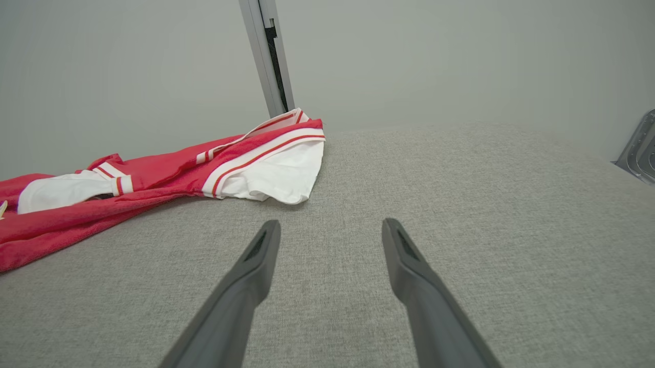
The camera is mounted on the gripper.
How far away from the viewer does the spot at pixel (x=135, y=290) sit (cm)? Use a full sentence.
The estimated depth of the spot at pixel (x=135, y=290) from the camera is 17.1 cm.

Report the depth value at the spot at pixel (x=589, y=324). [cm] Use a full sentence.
The spot at pixel (x=589, y=324) sits 12.8 cm from the camera.

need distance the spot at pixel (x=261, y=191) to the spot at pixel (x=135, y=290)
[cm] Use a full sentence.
The distance separating the spot at pixel (x=261, y=191) and the spot at pixel (x=135, y=290) is roughly 11.6 cm.

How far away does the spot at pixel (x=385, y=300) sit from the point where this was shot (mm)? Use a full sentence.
The spot at pixel (x=385, y=300) appears at a camera distance of 150 mm.

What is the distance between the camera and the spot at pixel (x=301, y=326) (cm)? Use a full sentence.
The spot at pixel (x=301, y=326) appears at a camera distance of 14.3 cm.

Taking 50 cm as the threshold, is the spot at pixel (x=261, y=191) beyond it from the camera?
No

